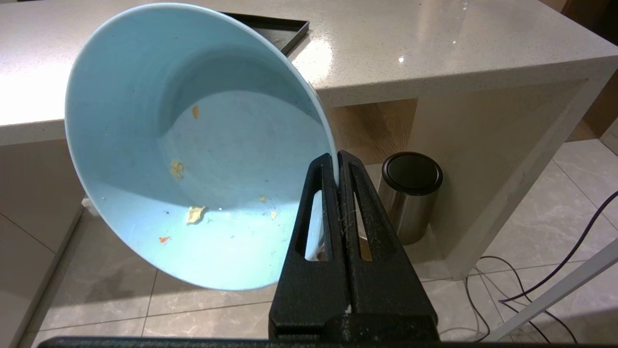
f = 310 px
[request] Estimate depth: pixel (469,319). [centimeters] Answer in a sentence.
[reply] From the viewpoint of this photo, pixel (469,319) is 102.5 centimeters away.
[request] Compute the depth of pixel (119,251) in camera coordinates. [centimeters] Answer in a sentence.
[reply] Pixel (119,251) has a depth from the camera of 127.2 centimeters.
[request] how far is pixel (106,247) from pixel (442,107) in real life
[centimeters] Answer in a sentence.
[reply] The 3D distance between pixel (442,107) and pixel (106,247) comes to 142.6 centimeters.
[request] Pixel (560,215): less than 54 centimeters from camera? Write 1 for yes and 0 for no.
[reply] 0
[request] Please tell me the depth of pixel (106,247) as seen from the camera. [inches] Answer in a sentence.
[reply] The range from the camera to pixel (106,247) is 50.8 inches.
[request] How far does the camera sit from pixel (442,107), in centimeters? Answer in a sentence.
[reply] Looking through the camera, pixel (442,107) is about 105.3 centimeters away.
